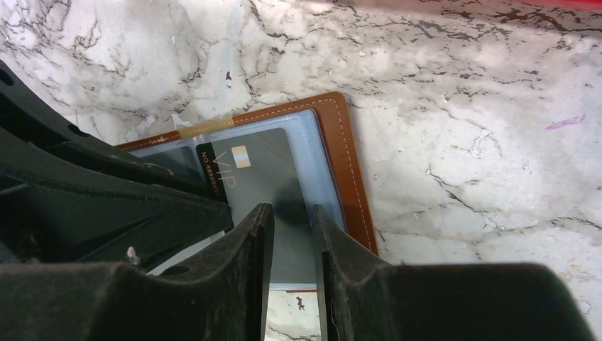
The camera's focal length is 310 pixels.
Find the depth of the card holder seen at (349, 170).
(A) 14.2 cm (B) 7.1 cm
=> (A) 14.2 cm
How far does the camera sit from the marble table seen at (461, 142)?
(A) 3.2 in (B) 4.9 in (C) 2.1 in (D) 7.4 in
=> (B) 4.9 in
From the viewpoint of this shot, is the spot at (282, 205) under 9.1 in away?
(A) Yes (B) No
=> (A) Yes
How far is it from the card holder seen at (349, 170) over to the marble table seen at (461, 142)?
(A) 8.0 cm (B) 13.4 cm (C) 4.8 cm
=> (C) 4.8 cm
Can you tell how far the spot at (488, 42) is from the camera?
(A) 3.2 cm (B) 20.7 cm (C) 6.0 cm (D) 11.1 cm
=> (D) 11.1 cm
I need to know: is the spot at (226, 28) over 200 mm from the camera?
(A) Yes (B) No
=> (B) No
